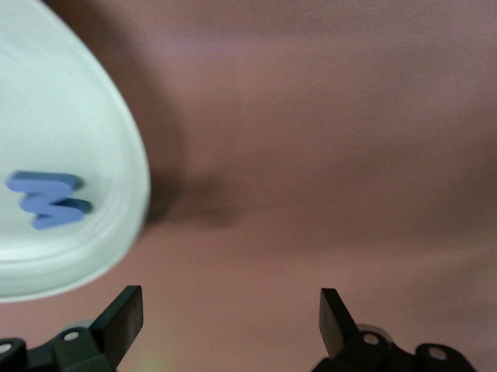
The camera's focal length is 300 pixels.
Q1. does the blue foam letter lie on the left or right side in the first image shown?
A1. left

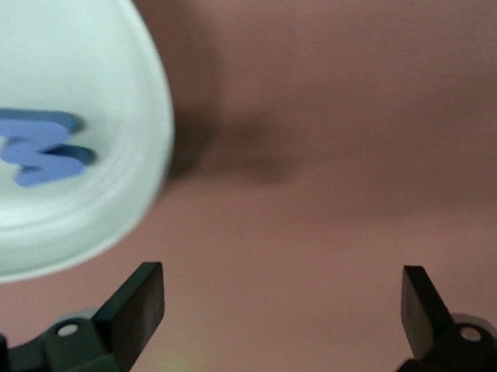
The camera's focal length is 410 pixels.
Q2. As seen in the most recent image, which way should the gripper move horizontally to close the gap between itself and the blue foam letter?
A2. left

